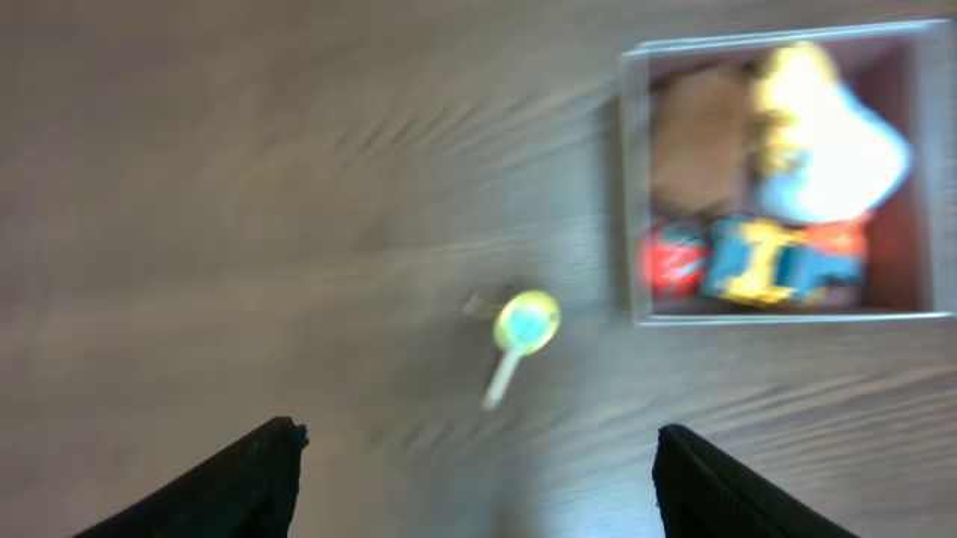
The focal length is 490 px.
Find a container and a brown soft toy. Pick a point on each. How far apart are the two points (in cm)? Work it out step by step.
Container: pixel (891, 54), depth ≈ 33.4 cm
Brown soft toy: pixel (703, 109), depth ≈ 33.4 cm
Difference in the image plane ≈ 13.7 cm
Depth difference = 33.4 − 33.4 = 0.0 cm
Distance = √(difference in the image plane² + depth difference²) = √(13.7² + 0.0²) = 13.7 cm
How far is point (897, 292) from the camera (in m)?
0.343
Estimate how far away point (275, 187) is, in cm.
46.2
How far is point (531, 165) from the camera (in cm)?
43.2
